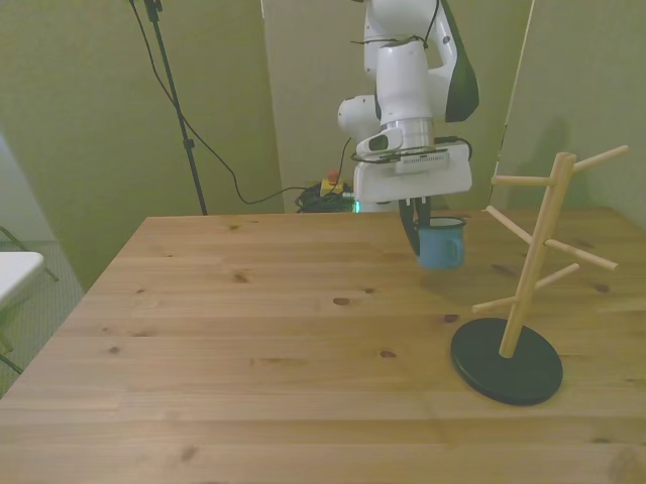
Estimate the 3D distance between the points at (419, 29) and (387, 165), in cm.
31.9
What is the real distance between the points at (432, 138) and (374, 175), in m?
0.109
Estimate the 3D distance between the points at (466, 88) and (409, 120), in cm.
13.9
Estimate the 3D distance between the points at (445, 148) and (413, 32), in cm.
28.1
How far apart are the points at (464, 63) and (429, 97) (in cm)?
12.6
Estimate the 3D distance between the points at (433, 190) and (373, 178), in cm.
10.3
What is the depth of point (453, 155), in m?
0.664
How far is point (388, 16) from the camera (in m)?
0.771
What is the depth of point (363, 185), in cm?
65.9
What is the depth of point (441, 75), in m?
0.692
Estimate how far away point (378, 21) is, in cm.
79.9
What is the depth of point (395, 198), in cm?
66.7
